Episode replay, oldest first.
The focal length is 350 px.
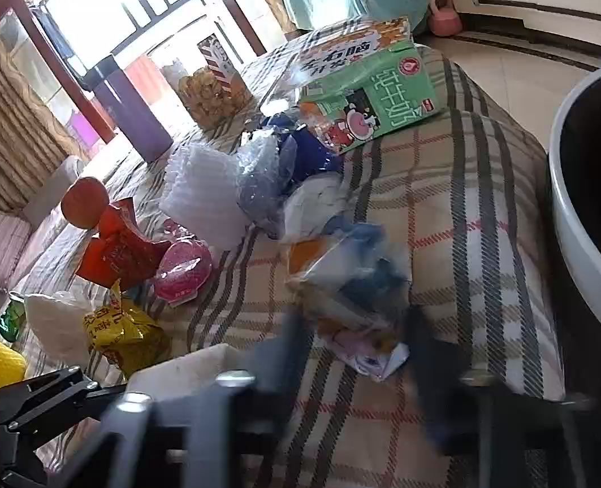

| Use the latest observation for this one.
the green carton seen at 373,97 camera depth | 204 millimetres |
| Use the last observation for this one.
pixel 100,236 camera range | 232 millimetres |
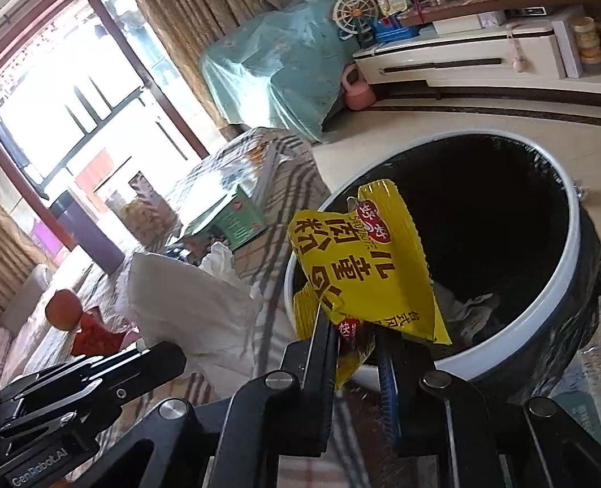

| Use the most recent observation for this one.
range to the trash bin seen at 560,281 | 127 millimetres |
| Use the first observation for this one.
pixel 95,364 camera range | 254 millimetres |
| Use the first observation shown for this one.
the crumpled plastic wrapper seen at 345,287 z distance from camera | 106 millimetres |
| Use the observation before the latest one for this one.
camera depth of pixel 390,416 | 116 millimetres |
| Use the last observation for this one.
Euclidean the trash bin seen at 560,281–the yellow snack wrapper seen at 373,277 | 100 millimetres |
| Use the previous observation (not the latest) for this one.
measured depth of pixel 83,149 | 2248 millimetres |
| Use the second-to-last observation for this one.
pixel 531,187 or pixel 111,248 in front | Pixel 531,187 |
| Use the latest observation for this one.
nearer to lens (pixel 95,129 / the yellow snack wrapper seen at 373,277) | The yellow snack wrapper seen at 373,277 |
